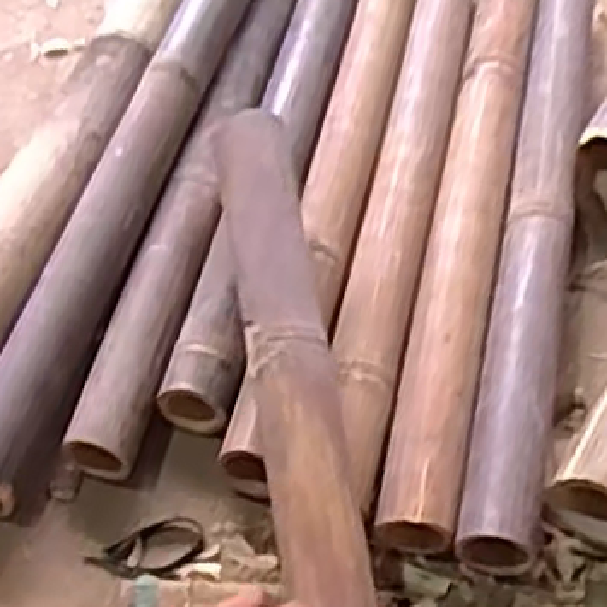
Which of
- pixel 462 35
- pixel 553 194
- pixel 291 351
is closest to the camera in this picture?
pixel 291 351

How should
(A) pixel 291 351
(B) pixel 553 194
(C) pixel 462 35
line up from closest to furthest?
(A) pixel 291 351, (B) pixel 553 194, (C) pixel 462 35

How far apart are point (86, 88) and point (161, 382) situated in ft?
0.965

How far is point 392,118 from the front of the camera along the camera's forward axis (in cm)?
101.6

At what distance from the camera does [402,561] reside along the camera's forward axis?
78.6 cm

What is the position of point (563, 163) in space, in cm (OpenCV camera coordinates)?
(21.4, -11.5, 97.1)

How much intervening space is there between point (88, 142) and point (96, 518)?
322mm

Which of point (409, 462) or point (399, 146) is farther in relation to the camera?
point (399, 146)

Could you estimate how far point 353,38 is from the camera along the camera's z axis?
1083 mm

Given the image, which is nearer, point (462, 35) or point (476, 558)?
point (476, 558)

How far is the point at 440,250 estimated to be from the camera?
91.6cm

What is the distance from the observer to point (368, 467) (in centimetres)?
78.3

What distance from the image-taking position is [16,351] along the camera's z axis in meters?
0.804

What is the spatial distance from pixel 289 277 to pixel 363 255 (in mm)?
131

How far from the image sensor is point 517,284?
89.3 centimetres

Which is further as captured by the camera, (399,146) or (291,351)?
(399,146)

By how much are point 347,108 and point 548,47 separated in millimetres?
206

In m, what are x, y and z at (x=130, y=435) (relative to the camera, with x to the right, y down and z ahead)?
(-0.122, 0.093, 0.791)

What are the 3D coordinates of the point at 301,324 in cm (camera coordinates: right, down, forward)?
(-0.1, 1.4, 77.6)

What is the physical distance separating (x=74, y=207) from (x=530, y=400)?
1.232 feet

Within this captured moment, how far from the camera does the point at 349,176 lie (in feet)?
3.141

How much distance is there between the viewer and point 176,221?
915 mm

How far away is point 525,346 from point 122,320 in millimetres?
300
